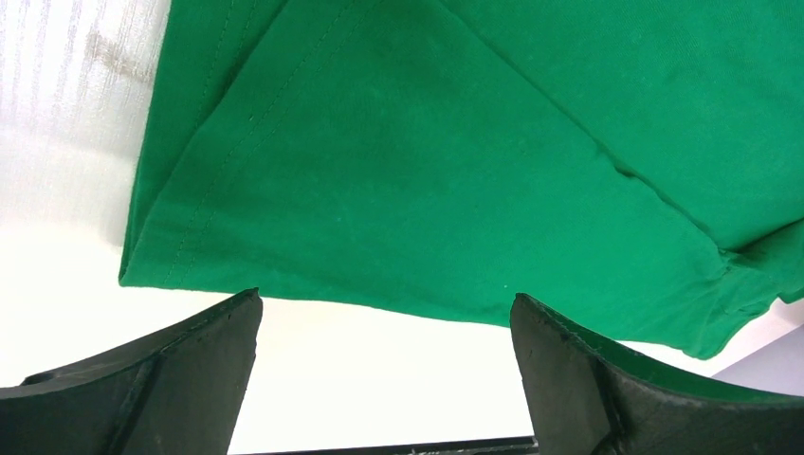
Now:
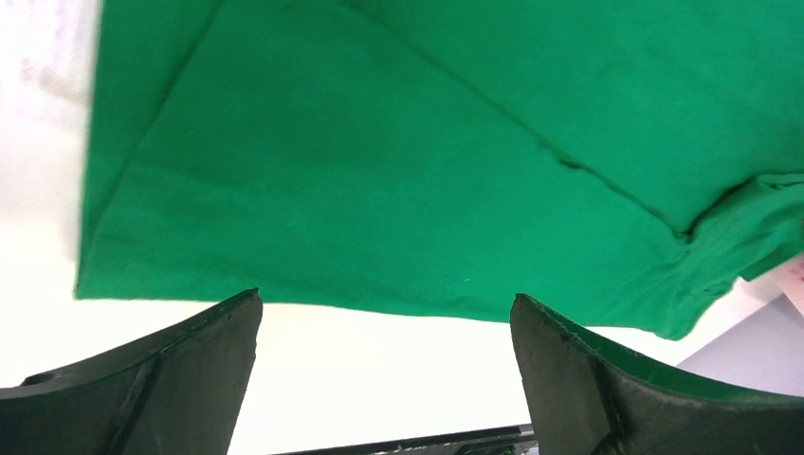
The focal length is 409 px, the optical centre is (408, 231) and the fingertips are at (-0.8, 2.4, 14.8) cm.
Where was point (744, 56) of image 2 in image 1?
out of view
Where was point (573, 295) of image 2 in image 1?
[607, 307]
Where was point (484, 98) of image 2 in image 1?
[547, 97]
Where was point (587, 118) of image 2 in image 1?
[648, 125]
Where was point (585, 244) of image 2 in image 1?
[628, 255]
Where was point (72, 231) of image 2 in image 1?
[122, 217]
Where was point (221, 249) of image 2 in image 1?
[268, 242]
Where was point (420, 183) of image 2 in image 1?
[472, 183]
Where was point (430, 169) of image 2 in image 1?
[484, 170]
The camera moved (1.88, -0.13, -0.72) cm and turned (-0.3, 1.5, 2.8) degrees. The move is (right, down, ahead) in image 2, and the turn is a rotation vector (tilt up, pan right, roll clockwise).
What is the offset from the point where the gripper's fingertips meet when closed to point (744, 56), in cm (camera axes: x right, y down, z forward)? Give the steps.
In image 1: out of view, so can't triangulate
Depth ≈ 22.5 cm
Right of the camera ≈ 18.8 cm
Down from the camera ≈ -9.8 cm
From the fingertips = (right, down, depth) − fingertips = (18.8, -9.8, 22.5) − (-0.8, 2.4, 14.8) = (19.6, -12.2, 7.7) cm
Is that point where the fingertips would close? no
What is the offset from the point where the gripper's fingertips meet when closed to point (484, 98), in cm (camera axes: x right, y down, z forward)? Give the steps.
In image 1: (547, 97)
Lens distortion: small
With the camera's turn undone = (547, 97) rotated by (0.3, -1.5, -2.8) degrees = (529, 89)
Disparity in x = 529 − 484 = 45 px
Pixels from centre = 529 − 408 = 121 px
Depth = (focal length × move right − pixels from centre × move ahead) ÷ disparity = (409 × 1.88 − 121 × (-0.72)) ÷ 45 = (768.92 − (-87.12)) ÷ 45 = 856.04 ÷ 45 = 19.0 cm
Right of the camera = (x − centre x) × depth ÷ focal length = (484 − 408) × 19.0 ÷ 409 = 3.5 cm
Down from the camera = (y − centre y) × depth ÷ focal length = (98 − 231) × 19.0 ÷ 409 = -6.2 cm
From the fingertips = (right, down, depth) − fingertips = (3.5, -6.2, 19.0) − (-0.8, 2.4, 14.8) = (4.3, -8.6, 4.2) cm
Is that point where the fingertips would close? no
